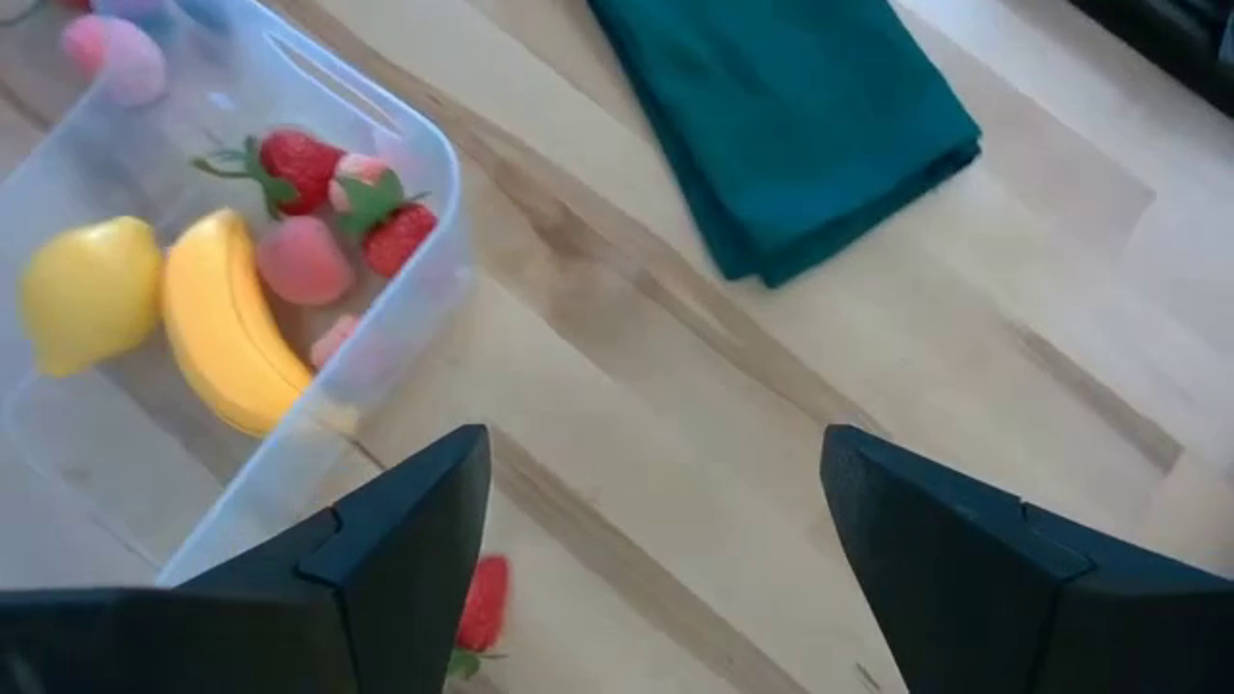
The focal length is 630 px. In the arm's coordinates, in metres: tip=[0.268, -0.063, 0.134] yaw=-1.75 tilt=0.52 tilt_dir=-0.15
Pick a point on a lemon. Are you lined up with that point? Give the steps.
Lemon: at (81, 290)
Spot straight below the gripper: (647, 451)
Offset right in the image ≈ -0.200 m
Offset up in the image ≈ 0.056 m
Image right, in the arm's axes = (cos(yaw), sin(yaw)) = (cos(-1.75), sin(-1.75)) = (-0.178, -0.984)
Image up, in the arm's axes = (-sin(yaw), cos(yaw)) = (0.984, -0.178)
Move = offset right * image right + offset up * image up = -0.200 * (-0.178, -0.984) + 0.056 * (0.984, -0.178) = (0.091, 0.187) m
Goal = tip + move = (0.268, -0.063) + (0.091, 0.187) = (0.359, 0.124) m
Distance to move = sqrt(0.091^2 + 0.187^2) = 0.208 m
Lined up (within 0.02 m)? 0.208 >= 0.02, so no
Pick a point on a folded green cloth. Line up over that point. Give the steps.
Folded green cloth: at (783, 106)
Spot straight below the gripper: (647, 451)
Offset right in the image ≈ 0.059 m
Offset up in the image ≈ 0.147 m
Image right, in the arm's axes = (cos(yaw), sin(yaw)) = (cos(-1.75), sin(-1.75)) = (-0.178, -0.984)
Image up, in the arm's axes = (-sin(yaw), cos(yaw)) = (0.984, -0.178)
Move = offset right * image right + offset up * image up = 0.059 * (-0.178, -0.984) + 0.147 * (0.984, -0.178) = (0.134, -0.084) m
Goal = tip + move = (0.268, -0.063) + (0.134, -0.084) = (0.402, -0.147) m
Distance to move = sqrt(0.134^2 + (-0.084)^2) = 0.158 m
Lined up before the move (within 0.02 m)? 0.158 >= 0.02, so no
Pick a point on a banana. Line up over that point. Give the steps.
Banana: at (220, 347)
Spot straight below the gripper: (647, 451)
Offset right in the image ≈ -0.152 m
Offset up in the image ≈ 0.037 m
Image right, in the arm's axes = (cos(yaw), sin(yaw)) = (cos(-1.75), sin(-1.75)) = (-0.178, -0.984)
Image up, in the arm's axes = (-sin(yaw), cos(yaw)) = (0.984, -0.178)
Move = offset right * image right + offset up * image up = -0.152 * (-0.178, -0.984) + 0.037 * (0.984, -0.178) = (0.063, 0.143) m
Goal = tip + move = (0.268, -0.063) + (0.063, 0.143) = (0.331, 0.080) m
Distance to move = sqrt(0.063^2 + 0.143^2) = 0.156 m
Lined up before the move (within 0.02 m)? 0.156 >= 0.02, so no
